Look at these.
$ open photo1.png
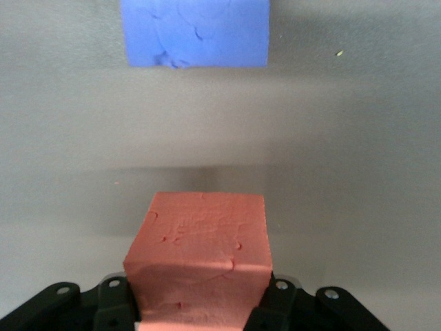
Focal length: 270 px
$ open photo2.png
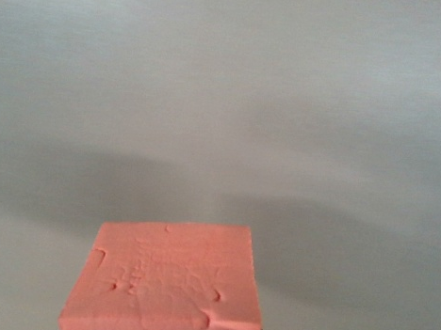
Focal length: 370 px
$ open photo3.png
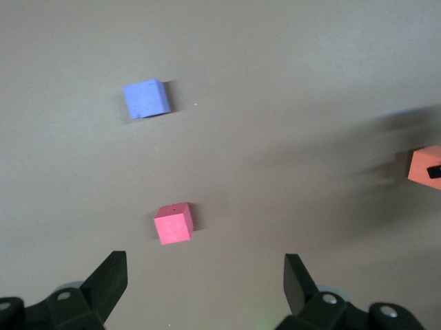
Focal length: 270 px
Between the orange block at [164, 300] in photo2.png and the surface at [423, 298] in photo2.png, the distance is 0.234 m.
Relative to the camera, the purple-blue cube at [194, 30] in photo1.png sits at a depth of 0.110 m.
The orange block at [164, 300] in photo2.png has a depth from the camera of 0.117 m.
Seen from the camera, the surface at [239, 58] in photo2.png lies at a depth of 0.236 m.
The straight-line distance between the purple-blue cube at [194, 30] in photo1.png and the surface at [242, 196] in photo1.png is 0.091 m.
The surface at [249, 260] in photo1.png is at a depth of 0.115 m.
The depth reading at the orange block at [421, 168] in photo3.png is 0.506 m.
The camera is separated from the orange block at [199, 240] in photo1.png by 0.124 m.
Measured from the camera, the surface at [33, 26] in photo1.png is 0.162 m away.
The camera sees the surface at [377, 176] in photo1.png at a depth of 0.203 m.
